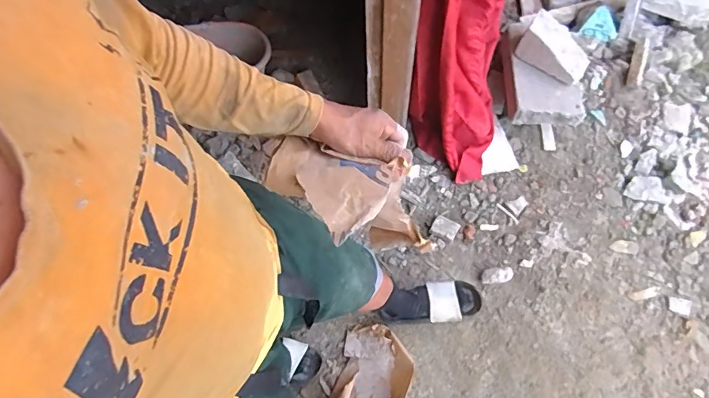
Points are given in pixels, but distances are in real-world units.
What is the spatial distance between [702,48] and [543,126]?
78.8 cm

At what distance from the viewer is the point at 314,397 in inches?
46.73

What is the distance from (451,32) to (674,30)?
1.200 metres

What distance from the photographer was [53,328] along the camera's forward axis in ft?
0.689

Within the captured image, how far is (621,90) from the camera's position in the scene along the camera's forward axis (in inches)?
58.84

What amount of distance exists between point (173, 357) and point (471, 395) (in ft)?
3.478

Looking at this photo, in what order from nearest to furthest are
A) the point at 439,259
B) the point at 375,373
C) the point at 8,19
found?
the point at 8,19, the point at 375,373, the point at 439,259

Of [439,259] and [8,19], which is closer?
[8,19]

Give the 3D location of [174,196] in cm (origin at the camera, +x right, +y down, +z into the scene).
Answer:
(-11.3, -0.2, 29.3)

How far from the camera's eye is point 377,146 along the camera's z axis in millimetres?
535

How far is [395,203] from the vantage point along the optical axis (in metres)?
0.488

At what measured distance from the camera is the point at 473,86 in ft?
4.214

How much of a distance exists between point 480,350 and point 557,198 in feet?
1.682

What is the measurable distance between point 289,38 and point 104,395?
5.007ft

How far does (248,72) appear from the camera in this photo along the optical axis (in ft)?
1.558

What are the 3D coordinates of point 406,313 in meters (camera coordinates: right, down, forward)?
(0.130, 0.284, 1.151)

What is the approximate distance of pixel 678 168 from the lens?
1430 mm

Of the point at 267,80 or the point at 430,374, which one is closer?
the point at 267,80

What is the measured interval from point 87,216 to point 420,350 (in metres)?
1.122

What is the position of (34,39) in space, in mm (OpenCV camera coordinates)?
(-144, -72, 209)

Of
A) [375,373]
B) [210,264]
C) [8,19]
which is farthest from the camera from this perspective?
[375,373]

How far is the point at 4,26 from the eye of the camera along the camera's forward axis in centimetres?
19.9

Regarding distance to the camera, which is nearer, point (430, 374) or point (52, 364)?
point (52, 364)
